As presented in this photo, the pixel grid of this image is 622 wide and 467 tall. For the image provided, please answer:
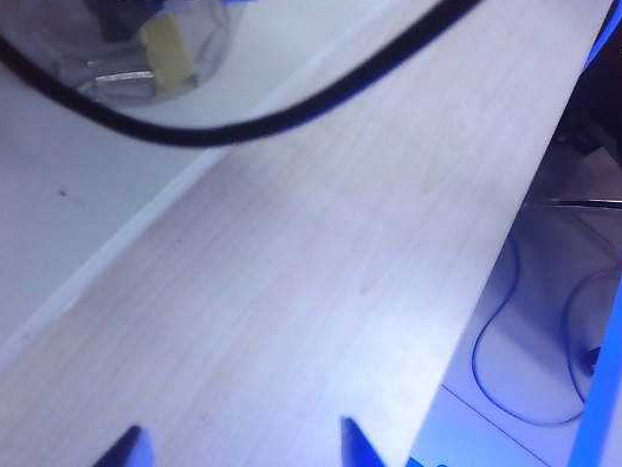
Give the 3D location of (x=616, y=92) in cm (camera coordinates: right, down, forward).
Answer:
(70.6, -32.6, 125.9)

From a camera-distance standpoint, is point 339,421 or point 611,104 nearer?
point 339,421

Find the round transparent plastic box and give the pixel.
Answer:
(140,37)

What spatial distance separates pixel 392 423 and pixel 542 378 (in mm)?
1033

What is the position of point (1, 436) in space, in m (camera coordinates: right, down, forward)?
(-0.114, 0.075, 0.198)

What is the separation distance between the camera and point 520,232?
1.286 metres

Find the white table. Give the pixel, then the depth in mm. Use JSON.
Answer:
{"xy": [17, 209], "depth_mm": 172}

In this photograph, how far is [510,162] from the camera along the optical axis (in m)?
0.342

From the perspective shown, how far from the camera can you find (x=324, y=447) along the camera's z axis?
0.239 m

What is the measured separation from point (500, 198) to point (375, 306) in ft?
0.378

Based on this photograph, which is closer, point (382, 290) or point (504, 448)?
point (382, 290)

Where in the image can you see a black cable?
(299, 115)

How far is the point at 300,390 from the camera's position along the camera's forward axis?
9.60 inches

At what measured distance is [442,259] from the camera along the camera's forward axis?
0.976 ft

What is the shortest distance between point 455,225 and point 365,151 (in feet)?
0.218

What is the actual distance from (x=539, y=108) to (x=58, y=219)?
0.318m

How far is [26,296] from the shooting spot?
0.164 meters

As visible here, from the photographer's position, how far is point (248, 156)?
0.277 metres

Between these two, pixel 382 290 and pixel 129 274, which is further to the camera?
pixel 382 290

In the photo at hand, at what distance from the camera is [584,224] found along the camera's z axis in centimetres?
136.8
